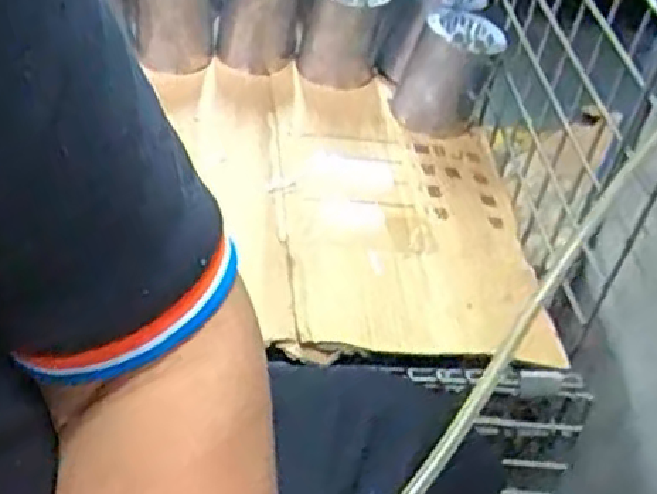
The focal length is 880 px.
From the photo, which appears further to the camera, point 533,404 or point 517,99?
point 517,99

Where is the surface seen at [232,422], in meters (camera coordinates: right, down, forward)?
(-0.035, 0.064, 0.317)

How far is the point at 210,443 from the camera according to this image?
0.304 m

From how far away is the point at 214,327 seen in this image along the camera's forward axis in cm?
32.6

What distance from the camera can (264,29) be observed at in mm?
993

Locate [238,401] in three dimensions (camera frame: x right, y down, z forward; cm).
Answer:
(-3.4, 5.7, 32.5)

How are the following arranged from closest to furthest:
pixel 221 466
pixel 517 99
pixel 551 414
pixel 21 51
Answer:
pixel 21 51 → pixel 221 466 → pixel 551 414 → pixel 517 99

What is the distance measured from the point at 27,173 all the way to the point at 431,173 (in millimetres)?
727

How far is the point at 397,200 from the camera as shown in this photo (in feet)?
3.008

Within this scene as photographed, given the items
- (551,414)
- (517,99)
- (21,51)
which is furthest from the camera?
(517,99)

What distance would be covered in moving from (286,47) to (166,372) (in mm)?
786

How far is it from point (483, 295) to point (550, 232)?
0.104 m

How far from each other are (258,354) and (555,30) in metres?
0.615

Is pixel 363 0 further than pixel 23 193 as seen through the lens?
Yes

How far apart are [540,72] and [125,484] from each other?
70.9 centimetres

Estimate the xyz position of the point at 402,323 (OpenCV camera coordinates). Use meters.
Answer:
(0.065, 0.069, 0.808)

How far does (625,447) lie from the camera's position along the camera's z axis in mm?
804

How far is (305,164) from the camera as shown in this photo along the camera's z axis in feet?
3.038

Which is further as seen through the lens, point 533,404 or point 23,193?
point 533,404

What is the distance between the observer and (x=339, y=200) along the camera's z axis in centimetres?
90.7

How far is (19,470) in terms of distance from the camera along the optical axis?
302 mm

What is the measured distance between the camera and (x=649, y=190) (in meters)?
0.739

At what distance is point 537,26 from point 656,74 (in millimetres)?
226
